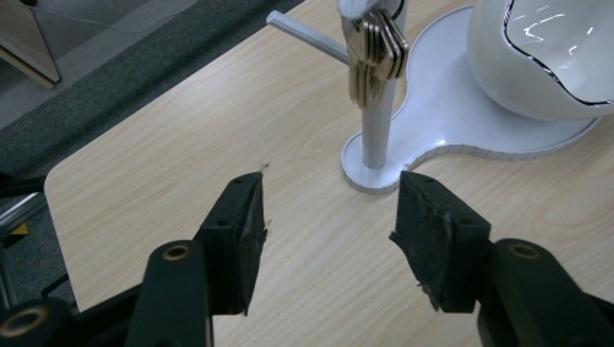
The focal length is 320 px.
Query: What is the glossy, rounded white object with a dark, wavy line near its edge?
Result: It is a bowl.
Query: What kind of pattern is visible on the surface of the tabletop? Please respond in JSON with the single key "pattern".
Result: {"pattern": "wood grain"}
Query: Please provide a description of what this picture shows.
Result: The picture shows a black two-jawed gripper above a light wooden table, on which a white stand holds several metal utensils near a white bowl with a dark line along its rim.
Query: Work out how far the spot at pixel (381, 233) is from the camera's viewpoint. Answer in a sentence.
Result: The camera is separated from the spot at pixel (381, 233) by 10.6 in.
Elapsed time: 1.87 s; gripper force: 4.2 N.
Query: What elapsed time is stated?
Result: The stated elapsed time is 1.87 s.
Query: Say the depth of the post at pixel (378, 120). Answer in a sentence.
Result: Along the camera's viewing axis, the post at pixel (378, 120) is 8.1 in out.
